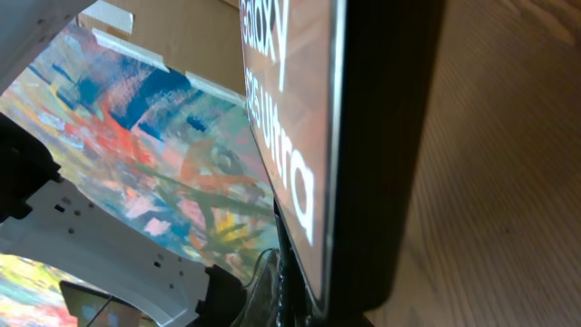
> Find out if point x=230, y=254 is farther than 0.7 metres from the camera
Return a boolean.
true
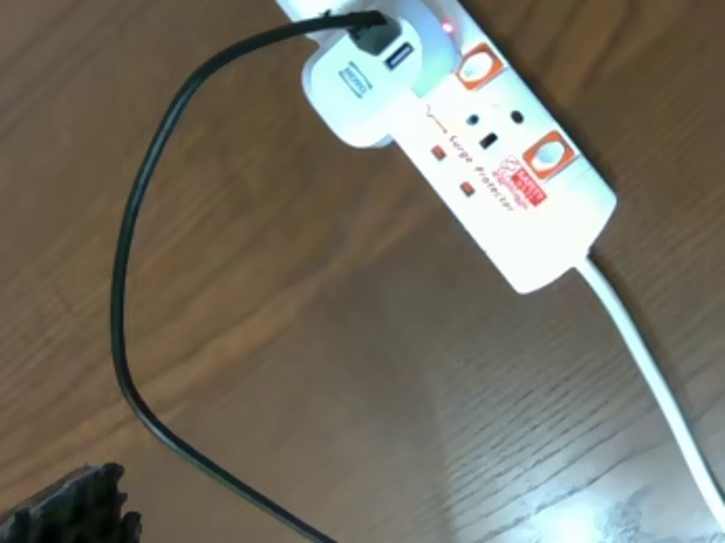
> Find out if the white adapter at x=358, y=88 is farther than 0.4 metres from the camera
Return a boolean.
false
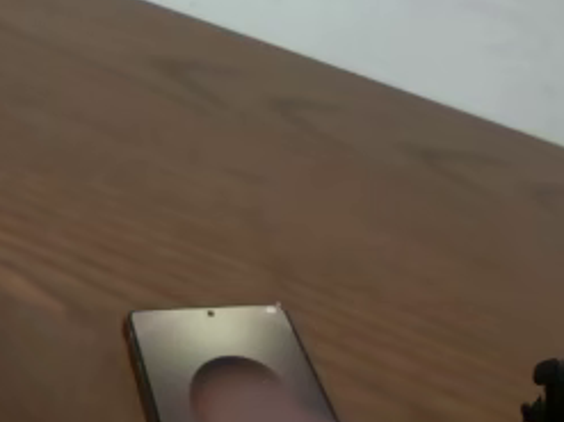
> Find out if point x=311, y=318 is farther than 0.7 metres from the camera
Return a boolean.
false
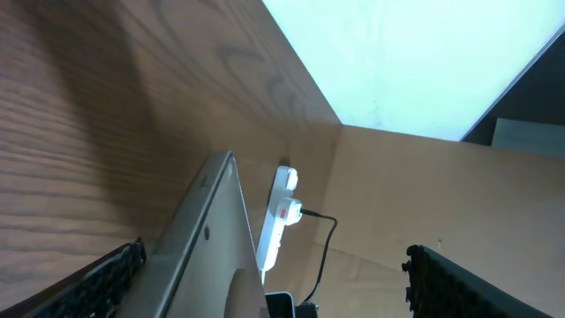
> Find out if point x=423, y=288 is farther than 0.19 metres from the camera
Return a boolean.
false
